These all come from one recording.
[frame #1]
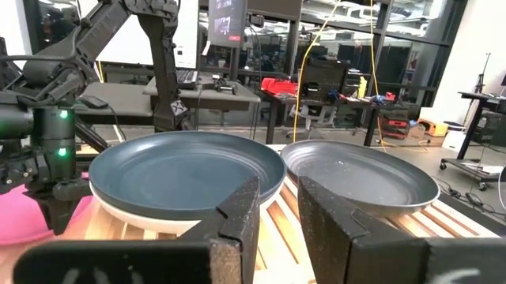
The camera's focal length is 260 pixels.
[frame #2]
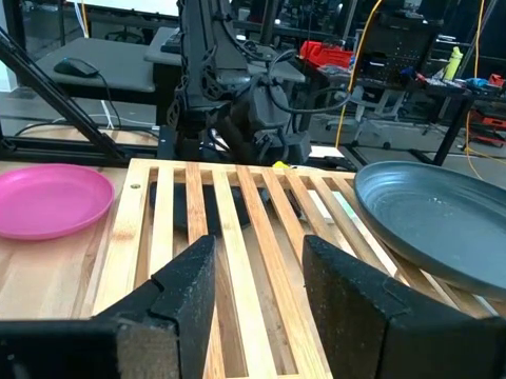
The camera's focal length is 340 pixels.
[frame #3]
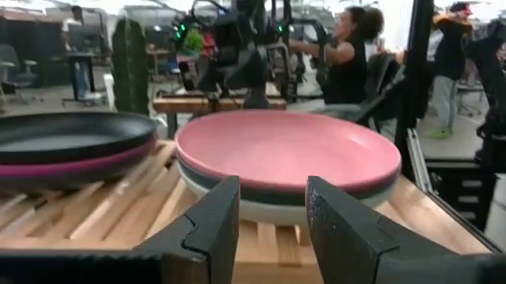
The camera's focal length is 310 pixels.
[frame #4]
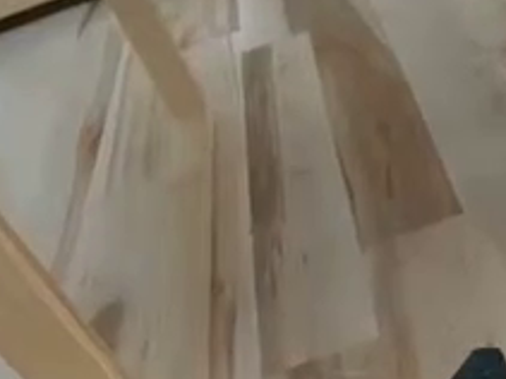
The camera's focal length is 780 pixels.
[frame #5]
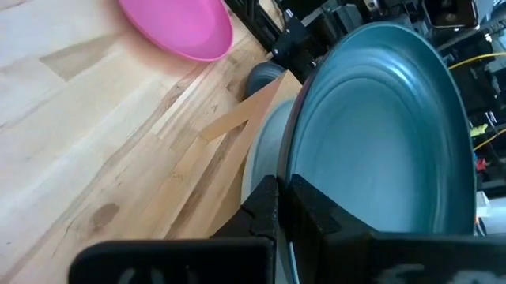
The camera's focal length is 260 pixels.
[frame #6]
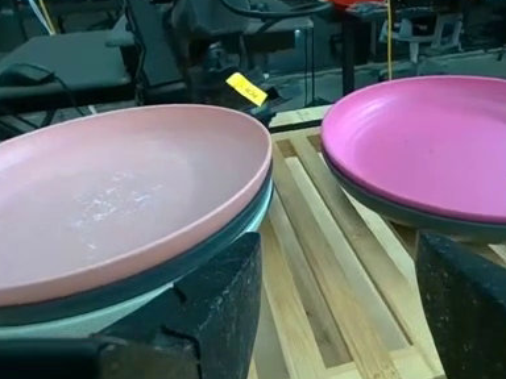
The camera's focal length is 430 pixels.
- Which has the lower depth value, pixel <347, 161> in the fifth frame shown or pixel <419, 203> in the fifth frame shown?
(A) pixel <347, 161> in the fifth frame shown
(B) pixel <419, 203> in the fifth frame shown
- A
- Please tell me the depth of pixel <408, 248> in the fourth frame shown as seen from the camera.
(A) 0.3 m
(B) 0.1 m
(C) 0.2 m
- A
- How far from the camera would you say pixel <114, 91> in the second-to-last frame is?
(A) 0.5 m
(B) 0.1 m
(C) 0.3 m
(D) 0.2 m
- C
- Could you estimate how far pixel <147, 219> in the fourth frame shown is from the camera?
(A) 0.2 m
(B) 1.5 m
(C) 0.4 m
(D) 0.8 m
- C
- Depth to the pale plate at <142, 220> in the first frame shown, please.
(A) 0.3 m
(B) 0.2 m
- B
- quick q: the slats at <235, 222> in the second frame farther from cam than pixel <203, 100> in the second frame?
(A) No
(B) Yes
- A
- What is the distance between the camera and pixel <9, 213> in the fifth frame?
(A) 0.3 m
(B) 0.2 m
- B
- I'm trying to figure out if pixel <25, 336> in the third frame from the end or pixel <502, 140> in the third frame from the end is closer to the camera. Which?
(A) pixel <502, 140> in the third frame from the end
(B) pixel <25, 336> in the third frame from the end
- B
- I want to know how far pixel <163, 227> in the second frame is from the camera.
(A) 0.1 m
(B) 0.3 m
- B
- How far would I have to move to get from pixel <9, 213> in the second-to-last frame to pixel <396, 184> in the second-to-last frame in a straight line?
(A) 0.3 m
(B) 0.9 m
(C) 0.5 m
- A
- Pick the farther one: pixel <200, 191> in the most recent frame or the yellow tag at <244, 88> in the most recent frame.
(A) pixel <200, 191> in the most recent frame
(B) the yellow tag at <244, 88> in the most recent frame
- B
